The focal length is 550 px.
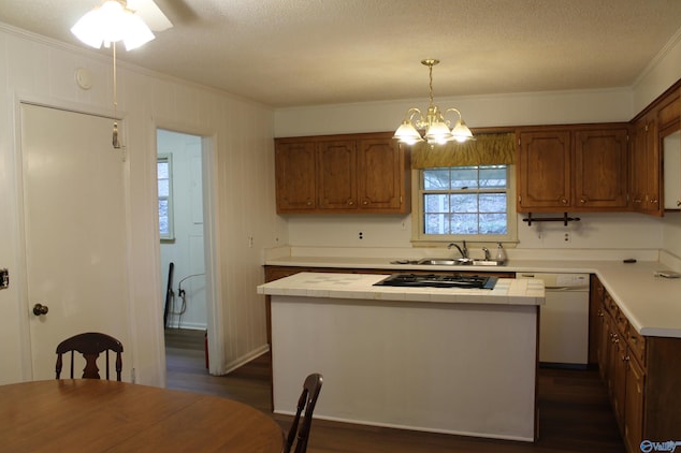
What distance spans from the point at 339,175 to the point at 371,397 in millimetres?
2560

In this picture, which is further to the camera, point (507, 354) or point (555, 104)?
point (555, 104)

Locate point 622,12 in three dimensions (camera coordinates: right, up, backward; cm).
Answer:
(148, 113, -291)

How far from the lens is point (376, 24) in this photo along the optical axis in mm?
3053

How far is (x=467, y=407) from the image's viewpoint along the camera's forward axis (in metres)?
3.38

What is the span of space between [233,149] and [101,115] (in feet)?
5.07

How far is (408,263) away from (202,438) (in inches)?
144

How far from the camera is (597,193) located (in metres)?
4.88

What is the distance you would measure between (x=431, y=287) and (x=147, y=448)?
7.24ft

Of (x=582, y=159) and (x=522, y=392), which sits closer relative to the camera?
(x=522, y=392)

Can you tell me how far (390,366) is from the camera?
11.6 feet

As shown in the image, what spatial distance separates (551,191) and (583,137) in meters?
0.54

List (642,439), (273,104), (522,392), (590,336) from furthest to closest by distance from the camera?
(273,104) → (590,336) → (522,392) → (642,439)

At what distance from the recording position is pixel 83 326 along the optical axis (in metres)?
3.44

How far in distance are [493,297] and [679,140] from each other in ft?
5.10

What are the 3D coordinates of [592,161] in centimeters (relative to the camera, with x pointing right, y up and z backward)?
(222, 57, -488)

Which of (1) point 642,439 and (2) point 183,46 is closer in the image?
(1) point 642,439

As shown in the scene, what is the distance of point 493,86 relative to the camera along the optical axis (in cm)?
480

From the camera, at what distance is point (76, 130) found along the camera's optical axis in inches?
133

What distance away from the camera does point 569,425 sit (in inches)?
139

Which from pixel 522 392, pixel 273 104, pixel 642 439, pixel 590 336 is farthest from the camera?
pixel 273 104

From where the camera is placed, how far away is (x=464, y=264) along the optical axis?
16.9 ft

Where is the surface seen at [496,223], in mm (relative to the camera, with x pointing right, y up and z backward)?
(1529, 26, -5418)
